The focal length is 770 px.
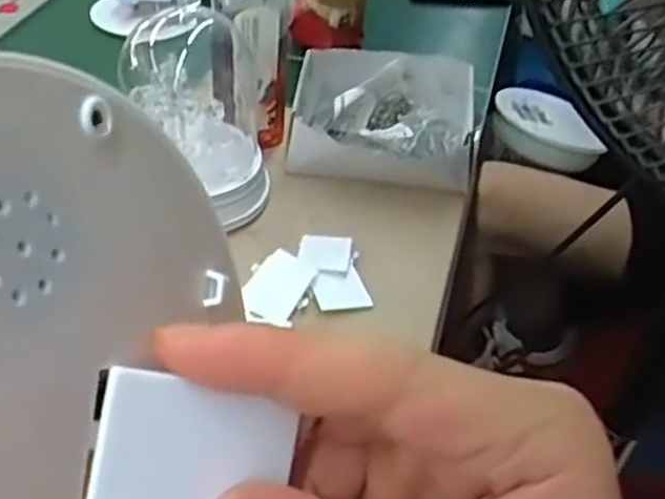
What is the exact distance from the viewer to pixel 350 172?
0.792m

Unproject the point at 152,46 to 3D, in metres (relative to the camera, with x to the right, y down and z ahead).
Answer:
(-0.157, -0.176, 0.661)

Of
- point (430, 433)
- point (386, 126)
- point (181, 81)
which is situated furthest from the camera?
point (386, 126)

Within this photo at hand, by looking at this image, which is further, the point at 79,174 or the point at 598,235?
the point at 598,235

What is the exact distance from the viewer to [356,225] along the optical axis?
756 mm

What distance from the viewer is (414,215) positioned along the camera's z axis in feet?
2.483

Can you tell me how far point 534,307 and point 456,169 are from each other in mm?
572

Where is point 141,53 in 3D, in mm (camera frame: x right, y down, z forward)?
(-169, -172, 667)

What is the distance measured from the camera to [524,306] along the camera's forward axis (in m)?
1.297

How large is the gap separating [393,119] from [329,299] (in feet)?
0.945

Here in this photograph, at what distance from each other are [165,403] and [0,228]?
0.050 metres

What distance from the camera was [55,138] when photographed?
12.5 cm

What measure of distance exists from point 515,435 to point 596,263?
95.9 cm

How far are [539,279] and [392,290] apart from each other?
1.932ft

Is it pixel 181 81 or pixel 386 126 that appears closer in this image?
pixel 181 81

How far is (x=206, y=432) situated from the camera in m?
0.151

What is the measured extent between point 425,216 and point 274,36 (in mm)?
233

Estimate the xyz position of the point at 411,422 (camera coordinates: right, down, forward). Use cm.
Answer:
(1.6, 3.6, 15.8)

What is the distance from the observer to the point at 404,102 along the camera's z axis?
88.6 cm

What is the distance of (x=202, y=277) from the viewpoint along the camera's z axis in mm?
173

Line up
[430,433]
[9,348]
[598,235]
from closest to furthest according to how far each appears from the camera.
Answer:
[9,348] → [430,433] → [598,235]

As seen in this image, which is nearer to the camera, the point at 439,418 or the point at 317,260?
the point at 439,418

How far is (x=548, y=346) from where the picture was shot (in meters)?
1.326
